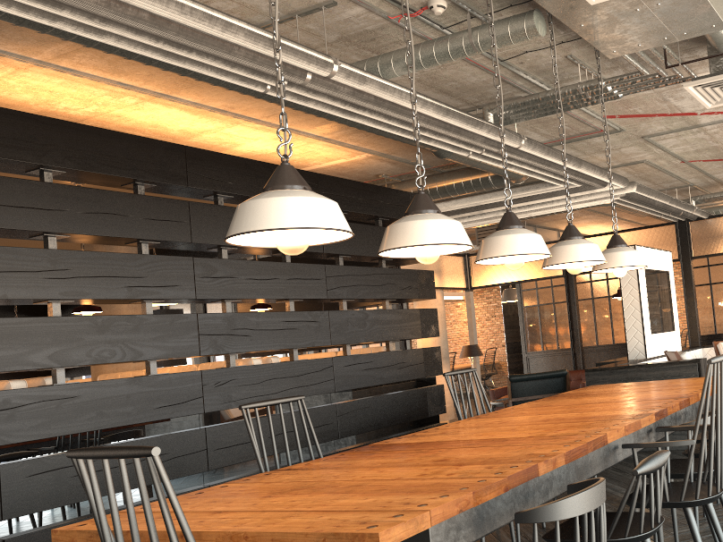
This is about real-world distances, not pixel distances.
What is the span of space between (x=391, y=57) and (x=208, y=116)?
213 cm

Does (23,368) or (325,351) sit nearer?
(23,368)

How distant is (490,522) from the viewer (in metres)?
2.12

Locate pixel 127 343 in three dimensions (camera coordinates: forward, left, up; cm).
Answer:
(527, 135, -46)

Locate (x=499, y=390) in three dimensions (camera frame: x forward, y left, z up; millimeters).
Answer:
(11255, -2021, -1814)

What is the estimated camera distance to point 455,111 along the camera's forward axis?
5.14 m

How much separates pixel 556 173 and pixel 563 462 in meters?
4.81

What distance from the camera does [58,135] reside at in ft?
16.9

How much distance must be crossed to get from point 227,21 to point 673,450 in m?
5.07

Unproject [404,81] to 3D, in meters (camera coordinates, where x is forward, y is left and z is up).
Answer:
(5.55, -0.30, 1.35)

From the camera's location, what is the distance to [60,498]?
15.9ft

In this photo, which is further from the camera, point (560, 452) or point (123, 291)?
point (123, 291)

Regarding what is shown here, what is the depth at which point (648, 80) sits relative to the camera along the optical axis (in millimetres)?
4873

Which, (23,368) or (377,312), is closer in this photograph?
(23,368)

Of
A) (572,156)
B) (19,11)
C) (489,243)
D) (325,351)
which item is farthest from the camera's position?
(325,351)

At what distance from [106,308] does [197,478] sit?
322 cm

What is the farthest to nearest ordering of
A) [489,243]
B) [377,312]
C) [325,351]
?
[325,351], [377,312], [489,243]

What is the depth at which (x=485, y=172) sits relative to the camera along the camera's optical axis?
7585 millimetres

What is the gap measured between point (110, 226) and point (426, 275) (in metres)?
3.15

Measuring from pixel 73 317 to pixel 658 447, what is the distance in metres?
3.58

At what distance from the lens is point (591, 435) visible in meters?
2.72

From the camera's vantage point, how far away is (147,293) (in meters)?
5.42

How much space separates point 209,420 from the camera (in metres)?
5.68
